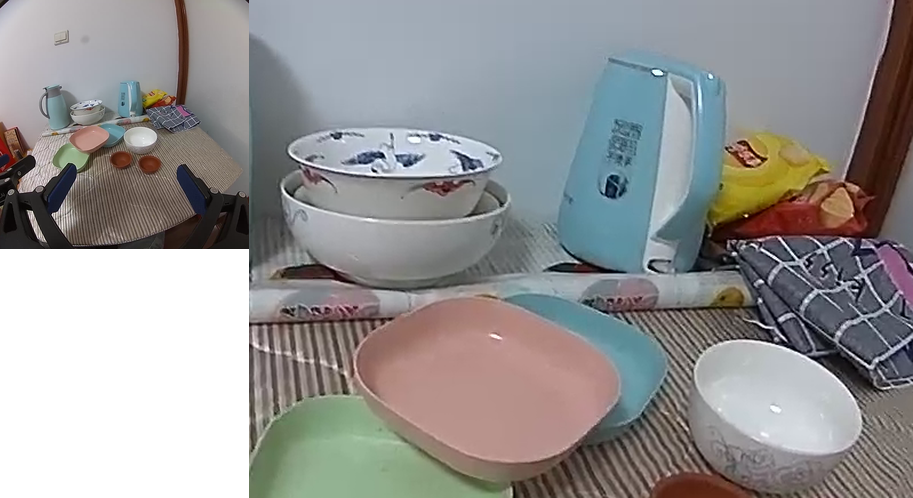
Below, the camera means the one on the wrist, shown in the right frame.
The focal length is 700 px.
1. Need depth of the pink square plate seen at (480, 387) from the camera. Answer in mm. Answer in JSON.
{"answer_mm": 434}
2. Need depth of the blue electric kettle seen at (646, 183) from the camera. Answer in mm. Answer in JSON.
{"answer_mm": 612}
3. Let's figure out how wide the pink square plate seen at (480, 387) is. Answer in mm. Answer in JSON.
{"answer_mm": 140}
